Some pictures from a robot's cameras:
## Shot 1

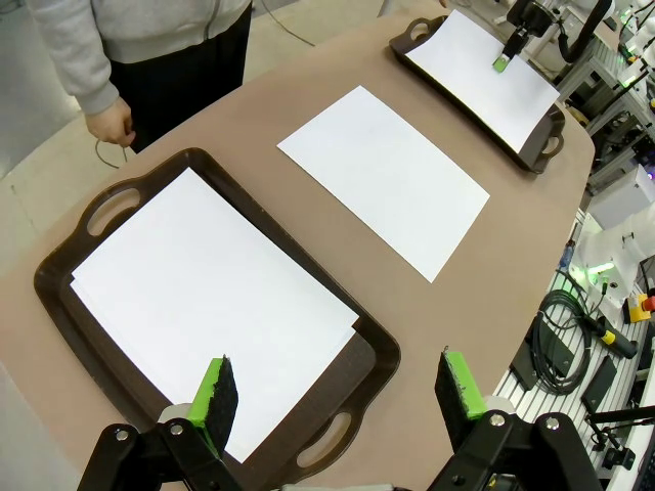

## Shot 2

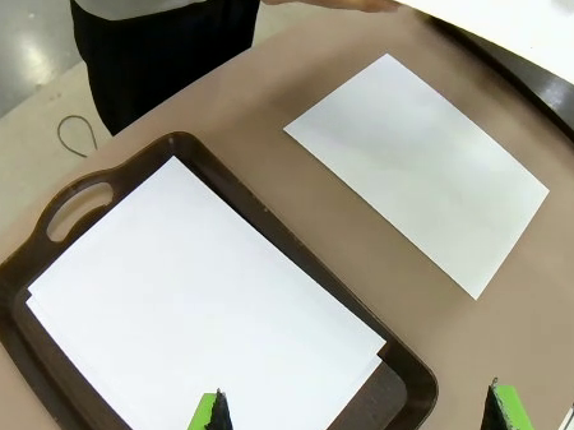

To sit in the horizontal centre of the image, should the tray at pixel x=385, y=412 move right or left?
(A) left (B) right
A
